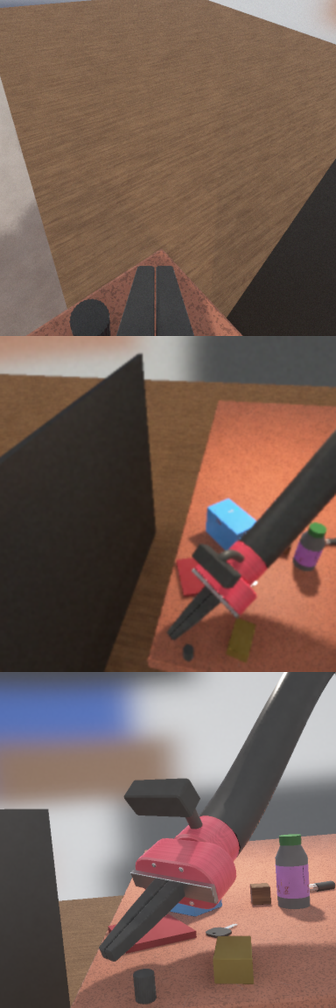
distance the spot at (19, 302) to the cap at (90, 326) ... 0.70 m
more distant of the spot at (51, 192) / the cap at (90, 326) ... the spot at (51, 192)
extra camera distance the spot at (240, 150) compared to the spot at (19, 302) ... 1.28 m
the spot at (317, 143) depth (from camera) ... 2.13 m
